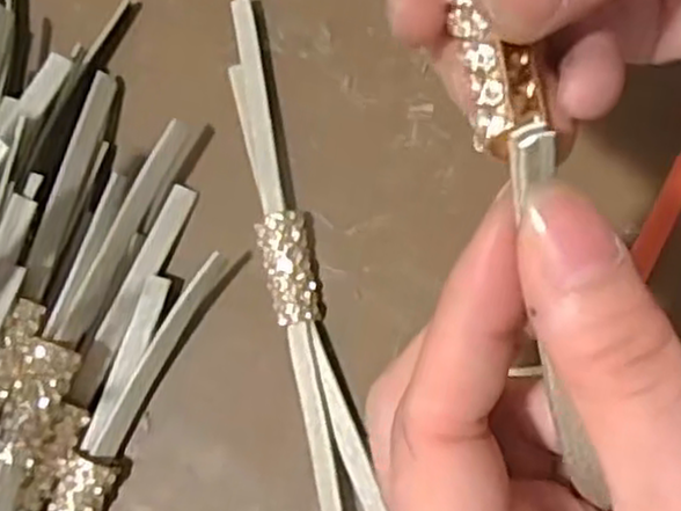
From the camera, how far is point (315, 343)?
26.3cm

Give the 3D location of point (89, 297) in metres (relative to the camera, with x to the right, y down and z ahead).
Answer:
(-0.075, 0.013, 0.264)

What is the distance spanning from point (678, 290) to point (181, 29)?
0.187 m

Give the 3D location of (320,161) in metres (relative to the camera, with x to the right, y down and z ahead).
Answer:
(-0.006, -0.031, 0.282)

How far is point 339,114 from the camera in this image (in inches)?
11.24

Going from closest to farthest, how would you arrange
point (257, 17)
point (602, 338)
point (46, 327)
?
point (602, 338), point (46, 327), point (257, 17)

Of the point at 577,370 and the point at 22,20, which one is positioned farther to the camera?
the point at 22,20

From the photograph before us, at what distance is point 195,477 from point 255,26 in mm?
149

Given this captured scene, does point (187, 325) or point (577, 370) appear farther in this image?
point (187, 325)

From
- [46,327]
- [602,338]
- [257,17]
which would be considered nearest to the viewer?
[602,338]

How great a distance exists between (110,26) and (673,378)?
0.232m

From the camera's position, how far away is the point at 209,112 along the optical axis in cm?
28.9

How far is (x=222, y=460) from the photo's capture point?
265 millimetres

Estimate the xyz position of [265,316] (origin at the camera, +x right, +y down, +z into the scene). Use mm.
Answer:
(-23, 20, 273)

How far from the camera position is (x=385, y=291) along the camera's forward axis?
0.272 metres

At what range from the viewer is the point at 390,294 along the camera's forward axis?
0.894ft

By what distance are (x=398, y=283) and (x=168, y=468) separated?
92mm

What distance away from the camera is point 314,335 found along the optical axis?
0.263 meters

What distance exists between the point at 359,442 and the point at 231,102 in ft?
0.394

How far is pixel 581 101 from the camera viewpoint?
0.484ft

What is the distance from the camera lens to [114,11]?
30.2 centimetres
